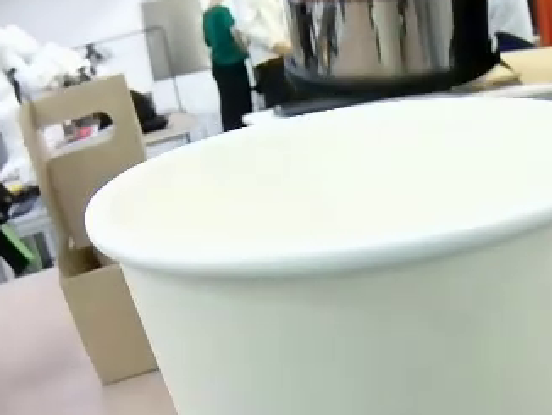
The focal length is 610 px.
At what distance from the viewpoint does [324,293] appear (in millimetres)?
62

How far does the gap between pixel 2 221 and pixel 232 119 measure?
4.17 metres

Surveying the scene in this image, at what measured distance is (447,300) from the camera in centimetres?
6.2

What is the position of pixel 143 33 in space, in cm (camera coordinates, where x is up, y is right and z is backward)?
(171.0, -132.7, -582.0)

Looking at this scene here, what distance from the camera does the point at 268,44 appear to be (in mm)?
4126

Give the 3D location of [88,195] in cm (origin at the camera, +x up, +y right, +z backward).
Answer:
(1.2, -15.7, -50.3)

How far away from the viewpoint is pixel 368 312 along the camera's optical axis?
0.204 feet

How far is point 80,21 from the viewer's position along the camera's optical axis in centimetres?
571.3

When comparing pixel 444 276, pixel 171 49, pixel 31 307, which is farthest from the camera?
pixel 171 49

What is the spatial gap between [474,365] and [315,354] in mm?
18

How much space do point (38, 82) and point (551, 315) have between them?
2.33 meters

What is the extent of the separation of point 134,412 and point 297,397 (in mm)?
377

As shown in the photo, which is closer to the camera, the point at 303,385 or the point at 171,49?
the point at 303,385

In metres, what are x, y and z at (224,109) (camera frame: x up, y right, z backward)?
(0.735, -0.395, -4.584)

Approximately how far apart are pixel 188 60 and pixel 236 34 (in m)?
1.64

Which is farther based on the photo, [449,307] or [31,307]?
[31,307]

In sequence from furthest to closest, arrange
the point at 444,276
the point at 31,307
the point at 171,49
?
1. the point at 171,49
2. the point at 31,307
3. the point at 444,276

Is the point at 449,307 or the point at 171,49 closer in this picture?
the point at 449,307

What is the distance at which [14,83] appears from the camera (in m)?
2.19

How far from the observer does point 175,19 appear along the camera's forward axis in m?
5.73

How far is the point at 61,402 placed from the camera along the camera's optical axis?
0.45 m

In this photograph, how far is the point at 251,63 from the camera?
4.31 metres
